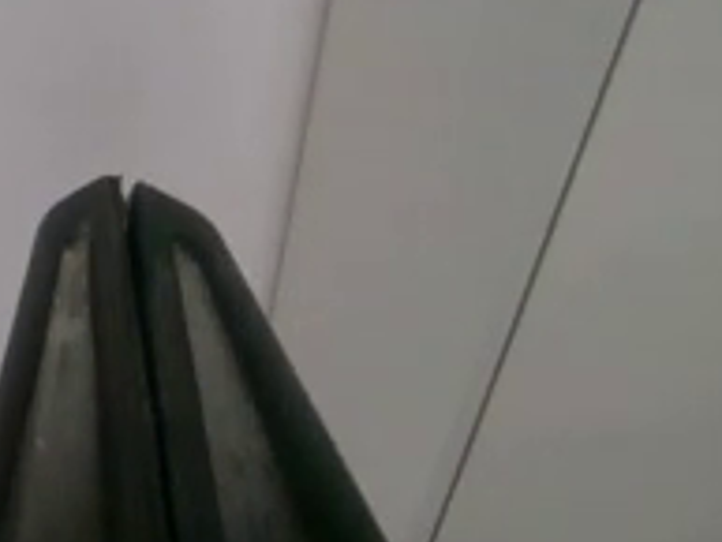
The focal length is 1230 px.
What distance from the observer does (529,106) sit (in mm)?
448

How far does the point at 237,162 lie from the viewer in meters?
0.754

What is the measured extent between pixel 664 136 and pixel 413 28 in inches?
6.33

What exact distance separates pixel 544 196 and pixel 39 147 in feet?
1.221

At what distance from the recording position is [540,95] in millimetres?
441

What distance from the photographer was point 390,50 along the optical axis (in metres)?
0.590

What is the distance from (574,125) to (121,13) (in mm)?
332

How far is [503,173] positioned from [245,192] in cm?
32.2

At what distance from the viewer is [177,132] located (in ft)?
2.394

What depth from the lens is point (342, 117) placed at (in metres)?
0.667

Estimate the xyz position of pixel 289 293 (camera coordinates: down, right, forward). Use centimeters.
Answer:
(1.4, -4.7, 78.4)

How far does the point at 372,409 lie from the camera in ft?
2.050

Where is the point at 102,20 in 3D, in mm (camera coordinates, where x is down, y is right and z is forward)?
(-139, -142, 669)

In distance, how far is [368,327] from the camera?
0.632 meters

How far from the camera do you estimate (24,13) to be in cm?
65.6

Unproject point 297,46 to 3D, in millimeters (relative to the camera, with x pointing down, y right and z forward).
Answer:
(-127, -39, 710)
